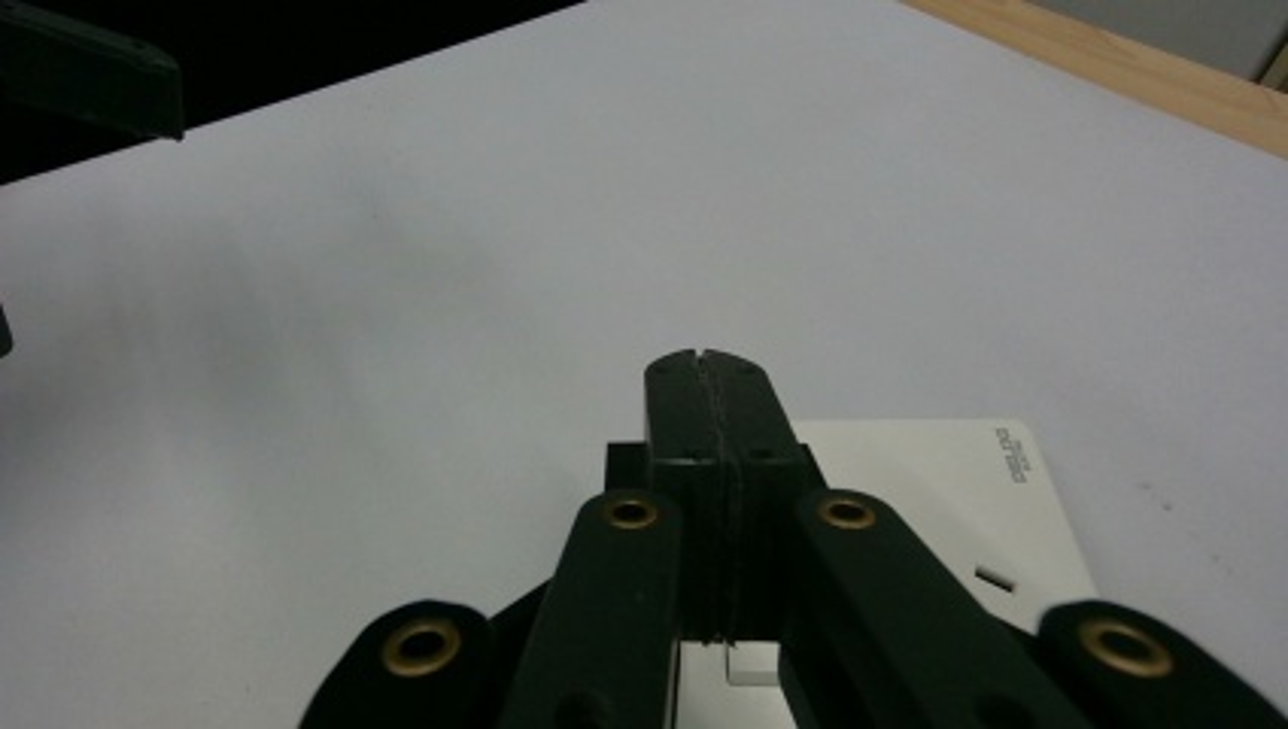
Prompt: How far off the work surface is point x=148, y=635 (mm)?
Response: Its height is 0 millimetres.

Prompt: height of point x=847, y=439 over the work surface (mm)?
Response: It's 24 millimetres up.

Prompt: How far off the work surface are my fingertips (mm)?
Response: I'd estimate 72 millimetres.

